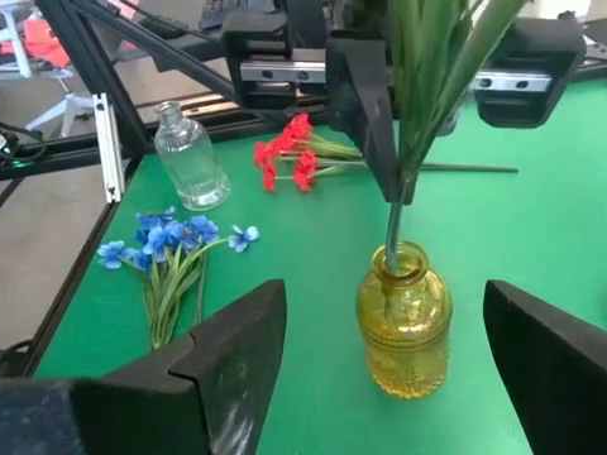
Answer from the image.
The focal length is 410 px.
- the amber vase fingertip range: 5.8 in
